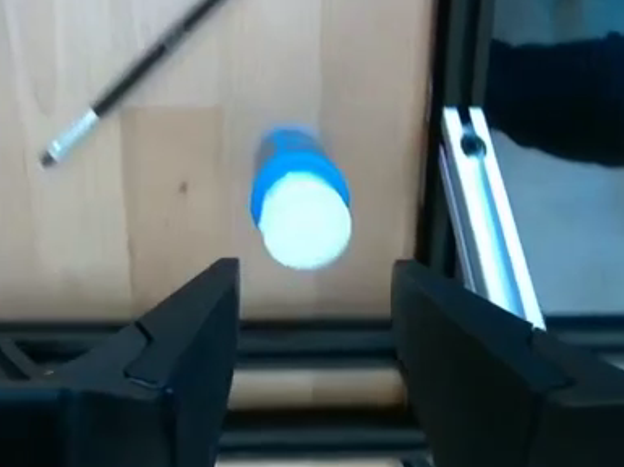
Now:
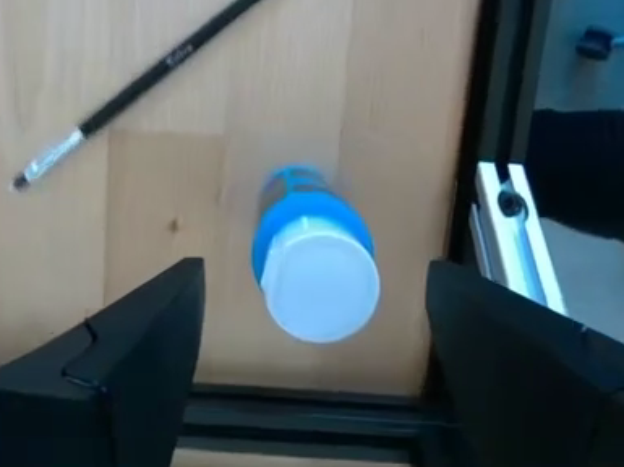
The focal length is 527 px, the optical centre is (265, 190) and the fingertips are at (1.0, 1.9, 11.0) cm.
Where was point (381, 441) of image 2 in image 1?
[371, 353]
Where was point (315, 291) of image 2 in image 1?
[301, 230]
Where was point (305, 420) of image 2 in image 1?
[309, 339]
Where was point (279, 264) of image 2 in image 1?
[273, 216]
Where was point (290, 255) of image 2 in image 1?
[282, 207]
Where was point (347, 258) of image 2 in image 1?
[328, 206]
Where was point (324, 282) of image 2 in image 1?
[308, 224]
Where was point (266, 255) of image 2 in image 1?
[262, 207]
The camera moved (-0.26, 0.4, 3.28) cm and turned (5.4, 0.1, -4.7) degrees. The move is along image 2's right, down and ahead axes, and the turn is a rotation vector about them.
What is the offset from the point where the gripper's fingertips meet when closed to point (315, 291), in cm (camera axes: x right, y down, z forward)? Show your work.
Match in image 1: (301, 230)
Lens distortion: small
Without the rotation = (301, 230) rotated by (-5.4, -0.1, 4.7) degrees = (295, 283)
Parallax in x = 295 - 315 = -20 px
Pixels from centre = 295 - 265 = 30 px
Depth = (focal length × move right - pixels from centre × move ahead) / parallax = (527 × (-0.26) - 30 × 3.28) / (-20) = (-137.02 - 98.4) / (-20) = -235.42 / (-20) = 11.8 cm
Right of the camera = (x - centre x) × depth / focal length = (315 - 265) × 11.8 / 527 = 1.1 cm
Down from the camera = (y - centre y) × depth / focal length = (291 - 190) × 11.8 / 527 = 2.3 cm
From the fingertips = (right, down, depth) - fingertips = (1.1, 2.3, 11.8) - (1.0, 1.9, 11.0) = (0.1, 0.4, 0.8) cm
If I closed now, would that point be between the fingertips? maybe
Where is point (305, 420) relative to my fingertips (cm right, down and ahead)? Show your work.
Match in image 1: (309, 339)
Lens distortion: small, but the parallax is too slight for a reliable depth
Depth ≈ 21.9 cm
Right of the camera = (x - centre x) × depth / focal length = (305 - 265) × 21.9 / 527 = 1.7 cm
Down from the camera = (y - centre y) × depth / focal length = (420 - 190) × 21.9 / 527 = 9.6 cm
From the fingertips = (right, down, depth) - fingertips = (1.7, 9.6, 21.9) - (1.0, 1.9, 11.0) = (0.7, 7.7, 10.9) cm
If I closed now, would that point be between the fingertips? no
